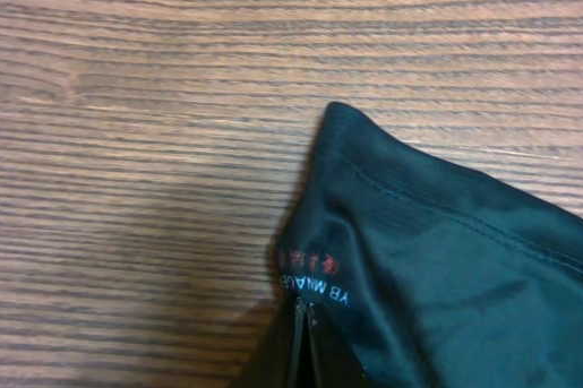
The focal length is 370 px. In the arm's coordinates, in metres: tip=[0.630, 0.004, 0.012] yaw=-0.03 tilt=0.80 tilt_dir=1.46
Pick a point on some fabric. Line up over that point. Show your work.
Fabric: pixel (476, 291)
Where the gripper would land: (300, 316)
Error right in the picture ≈ 0.055 m
Error up in the picture ≈ 0.008 m
Picture right, in the arm's axes = (cos(yaw), sin(yaw)) = (cos(-0.03), sin(-0.03)) = (1.000, -0.030)
Picture up, in the arm's axes = (-sin(yaw), cos(yaw)) = (0.030, 1.000)
Move = error right * picture right + error up * picture up = 0.055 * (1.000, -0.030) + 0.008 * (0.030, 1.000) = (0.055, 0.006) m
Target = tip + move = (0.630, 0.004) + (0.055, 0.006) = (0.685, 0.010) m
Distance to move = sqrt(0.055^2 + 0.006^2) = 0.055 m
Lined up before moving (within 0.02 m)? 0.055 >= 0.02, so no
